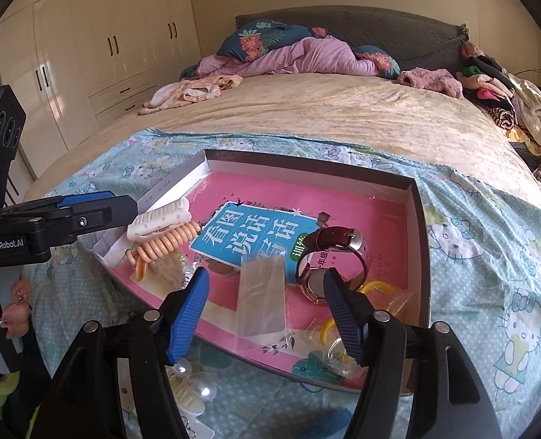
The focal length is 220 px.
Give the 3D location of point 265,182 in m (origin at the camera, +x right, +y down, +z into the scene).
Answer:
(-0.007, -0.049, 0.298)

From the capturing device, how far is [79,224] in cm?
9.1

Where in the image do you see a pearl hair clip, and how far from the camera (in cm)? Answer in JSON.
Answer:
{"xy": [192, 387], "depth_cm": 10.6}

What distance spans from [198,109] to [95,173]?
1.422 ft

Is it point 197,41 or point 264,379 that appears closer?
point 264,379

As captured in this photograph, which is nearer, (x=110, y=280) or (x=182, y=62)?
(x=110, y=280)

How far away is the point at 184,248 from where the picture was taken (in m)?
0.222

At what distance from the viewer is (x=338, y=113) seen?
19.84 inches

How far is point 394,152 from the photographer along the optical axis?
34.4cm

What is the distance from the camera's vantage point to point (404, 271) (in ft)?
0.577

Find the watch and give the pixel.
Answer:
(335,257)

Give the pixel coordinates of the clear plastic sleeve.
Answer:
[263, 297]

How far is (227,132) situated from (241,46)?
1.026 meters

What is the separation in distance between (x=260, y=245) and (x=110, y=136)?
35.74 inches

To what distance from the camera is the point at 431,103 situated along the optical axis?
0.640 metres

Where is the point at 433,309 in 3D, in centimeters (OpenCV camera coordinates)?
(14.3, 7.9, 14.4)

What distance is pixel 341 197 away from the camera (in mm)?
260

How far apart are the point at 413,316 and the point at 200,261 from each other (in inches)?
7.60

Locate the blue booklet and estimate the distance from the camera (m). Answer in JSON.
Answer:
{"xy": [250, 237], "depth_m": 0.224}

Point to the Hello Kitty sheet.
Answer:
(486,253)

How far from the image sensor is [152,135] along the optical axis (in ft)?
1.729

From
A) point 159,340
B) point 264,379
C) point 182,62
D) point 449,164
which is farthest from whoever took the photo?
point 182,62
